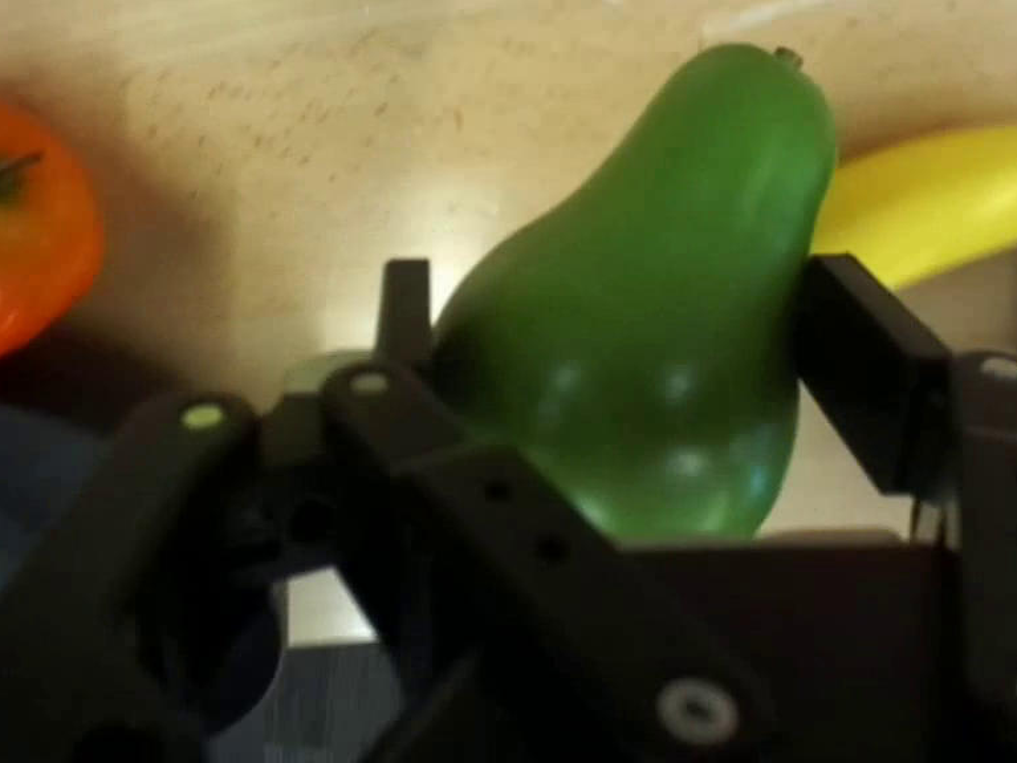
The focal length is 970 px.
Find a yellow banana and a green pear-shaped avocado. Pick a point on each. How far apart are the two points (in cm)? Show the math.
Yellow banana: pixel (960, 194), depth ≈ 23.8 cm
Green pear-shaped avocado: pixel (613, 362), depth ≈ 14.0 cm
Offset in the image plane ≈ 10.4 cm
Depth offset = 23.8 - 14.0 = 9.8 cm
Distance = sqrt(offset in the image plane^2 + depth offset^2) = sqrt(10.4^2 + 9.8^2) = 14.3 cm
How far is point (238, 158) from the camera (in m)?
0.28
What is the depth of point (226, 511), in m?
0.11
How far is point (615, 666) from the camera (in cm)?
6.9
